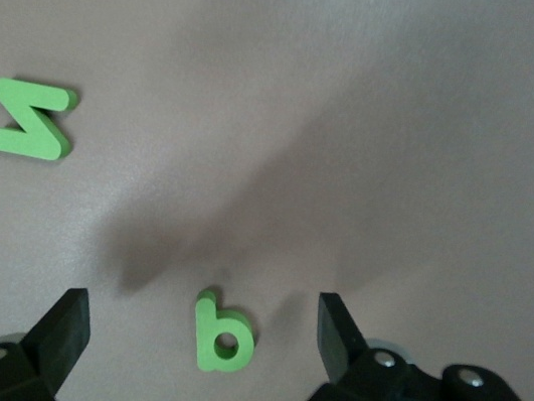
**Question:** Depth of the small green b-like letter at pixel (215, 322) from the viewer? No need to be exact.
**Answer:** Close to 16 cm.

